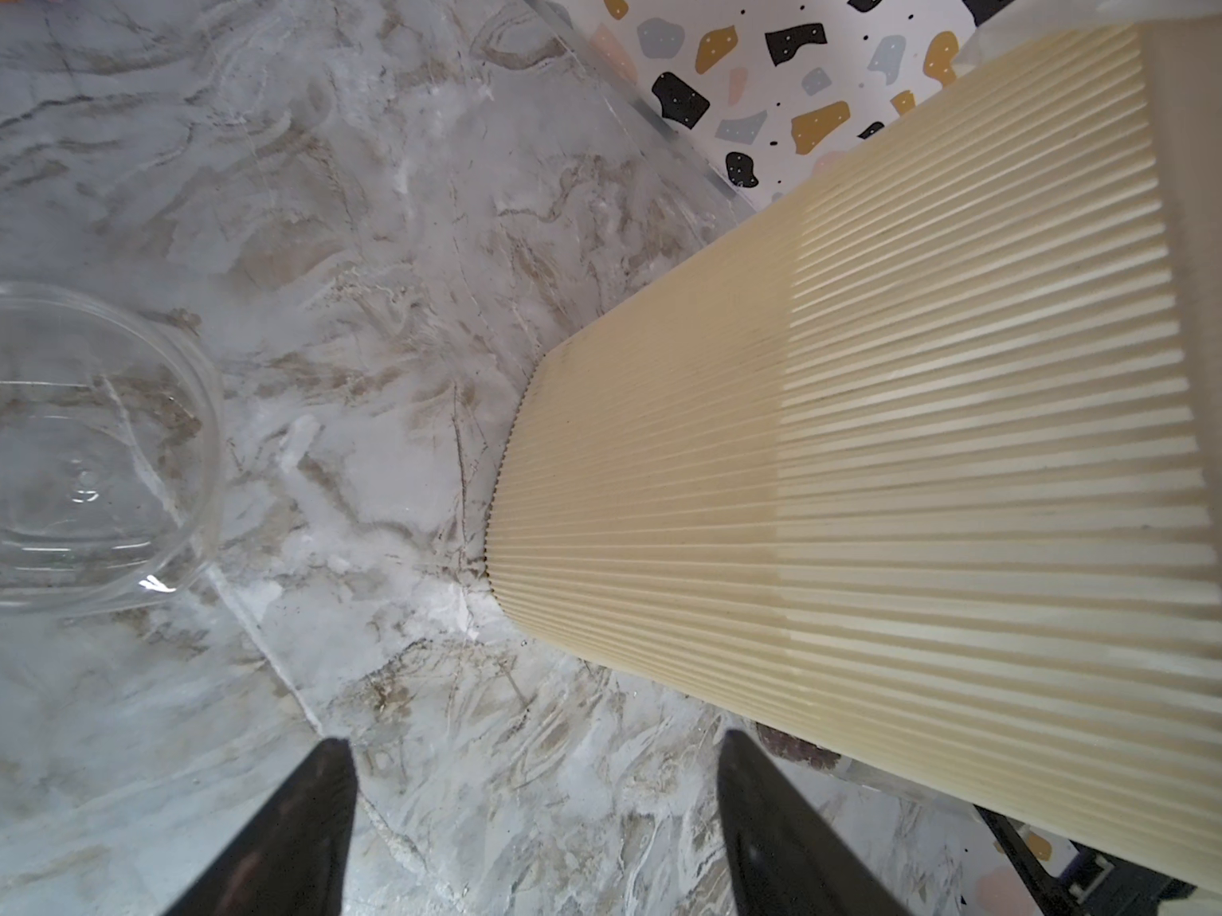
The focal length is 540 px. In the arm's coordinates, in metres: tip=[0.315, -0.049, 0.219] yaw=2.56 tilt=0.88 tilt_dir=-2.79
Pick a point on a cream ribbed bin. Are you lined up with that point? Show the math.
Cream ribbed bin: pixel (906, 486)
Where the gripper would land if lowered vertically: (289, 643)
Offset right in the picture ≈ 0.092 m
Offset up in the picture ≈ 0.050 m
Picture right, in the arm's axes = (cos(yaw), sin(yaw)) = (cos(2.56), sin(2.56)) = (-0.836, 0.549)
Picture up, in the arm's axes = (-sin(yaw), cos(yaw)) = (-0.549, -0.836)
Move = offset right * picture right + offset up * picture up = 0.092 * (-0.836, 0.549) + 0.050 * (-0.549, -0.836) = (-0.104, 0.009) m
Goal = tip + move = (0.315, -0.049) + (-0.104, 0.009) = (0.211, -0.040) m
Length of the move = sqrt((-0.104)^2 + 0.009^2) = 0.104 m
Lined up (within 0.02 m)? 0.104 >= 0.02, so no
